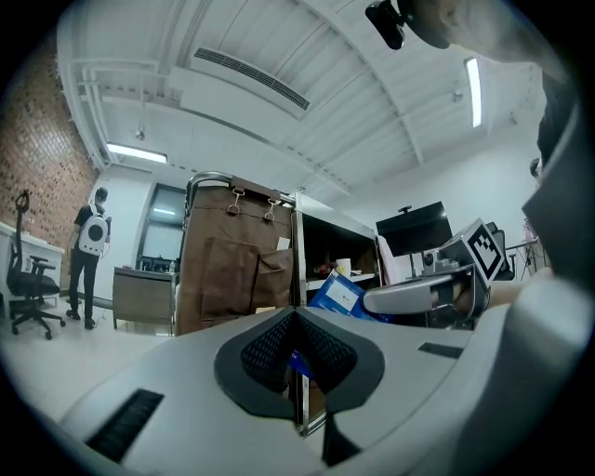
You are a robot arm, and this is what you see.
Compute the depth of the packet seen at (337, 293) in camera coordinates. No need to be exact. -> 15 centimeters.
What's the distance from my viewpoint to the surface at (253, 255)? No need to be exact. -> 30 centimeters.
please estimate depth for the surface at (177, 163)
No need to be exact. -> 217 centimeters.
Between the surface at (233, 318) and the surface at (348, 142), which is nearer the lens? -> The surface at (233, 318).
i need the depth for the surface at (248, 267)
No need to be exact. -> 29 centimeters.
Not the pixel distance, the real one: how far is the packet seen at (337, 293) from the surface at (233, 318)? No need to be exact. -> 26 centimeters.
